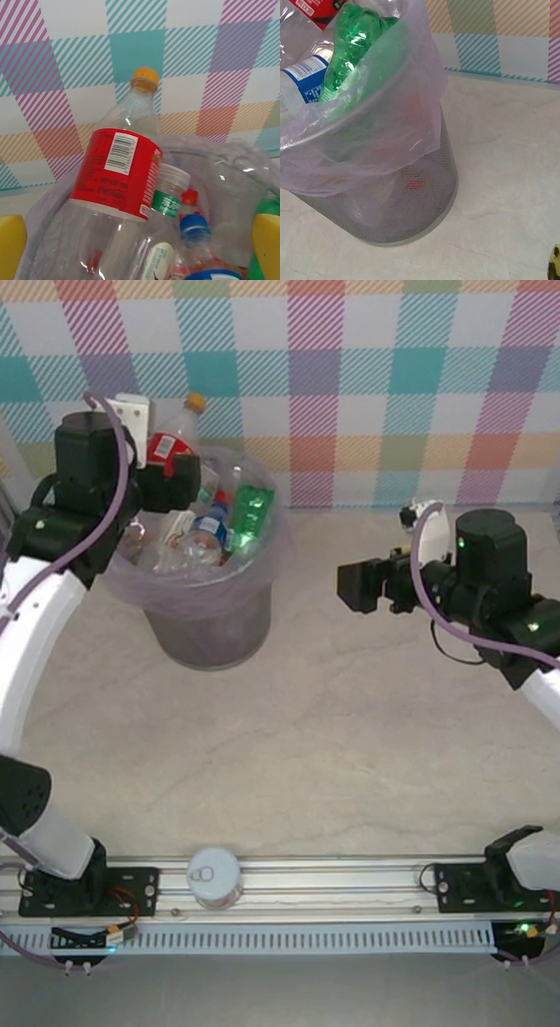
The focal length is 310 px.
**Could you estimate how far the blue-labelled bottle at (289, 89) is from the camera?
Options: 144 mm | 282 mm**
282 mm

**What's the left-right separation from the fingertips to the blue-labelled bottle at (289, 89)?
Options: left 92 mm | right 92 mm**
left 92 mm

